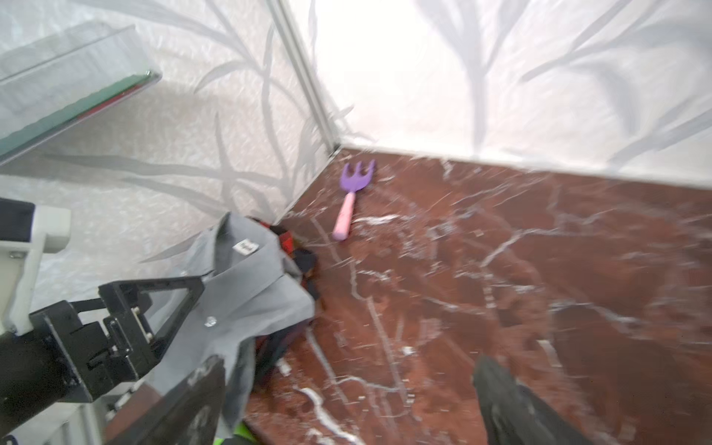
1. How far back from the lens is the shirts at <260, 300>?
I'd say 0.321 meters.
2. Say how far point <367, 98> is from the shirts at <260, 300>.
That's roughly 0.477 meters.
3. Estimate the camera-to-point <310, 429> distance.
It's roughly 0.305 meters from the lens.
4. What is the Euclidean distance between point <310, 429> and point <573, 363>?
I get 0.304 meters.
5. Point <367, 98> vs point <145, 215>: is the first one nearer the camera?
no
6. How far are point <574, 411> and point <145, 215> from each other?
Around 0.653 meters.
